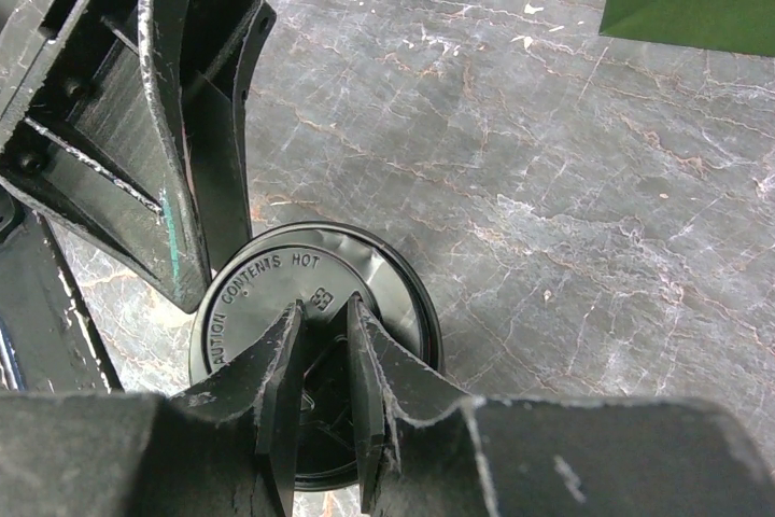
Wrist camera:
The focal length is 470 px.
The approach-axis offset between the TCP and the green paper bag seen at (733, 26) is 6.0 in.
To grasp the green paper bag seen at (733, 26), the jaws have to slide right.
